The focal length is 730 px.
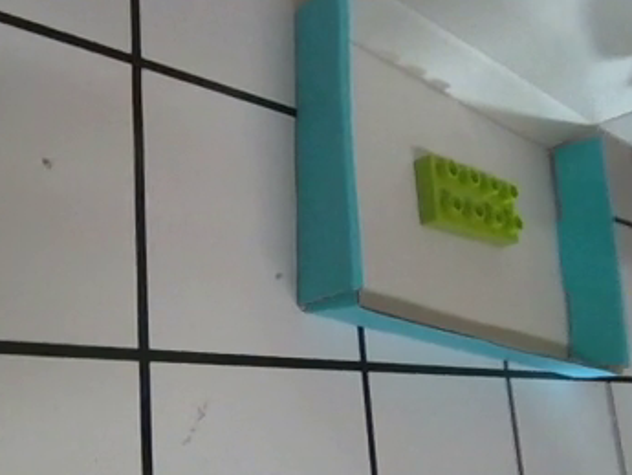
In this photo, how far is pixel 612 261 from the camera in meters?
0.404

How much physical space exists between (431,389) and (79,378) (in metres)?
0.162

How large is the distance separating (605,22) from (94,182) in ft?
0.758

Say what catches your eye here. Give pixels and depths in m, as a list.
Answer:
- brick [468,195]: 0.352 m
- box [330,171]: 0.274 m

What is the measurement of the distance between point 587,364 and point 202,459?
237mm

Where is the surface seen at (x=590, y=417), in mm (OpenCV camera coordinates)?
(143, 95, 399)

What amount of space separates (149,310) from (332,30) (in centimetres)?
13.8

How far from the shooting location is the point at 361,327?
0.289 m

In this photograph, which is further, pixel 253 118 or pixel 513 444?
pixel 513 444

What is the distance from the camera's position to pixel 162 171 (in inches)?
9.41

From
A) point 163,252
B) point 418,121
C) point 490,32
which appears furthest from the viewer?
point 418,121

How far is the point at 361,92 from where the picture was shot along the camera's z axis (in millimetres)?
330

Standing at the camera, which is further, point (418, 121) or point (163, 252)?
point (418, 121)

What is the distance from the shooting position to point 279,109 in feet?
0.948

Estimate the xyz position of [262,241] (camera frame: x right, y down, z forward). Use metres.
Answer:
(-0.020, 0.001, 0.264)

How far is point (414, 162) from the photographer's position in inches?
13.56

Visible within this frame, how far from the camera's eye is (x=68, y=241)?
8.15 inches

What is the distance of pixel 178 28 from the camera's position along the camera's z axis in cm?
26.2
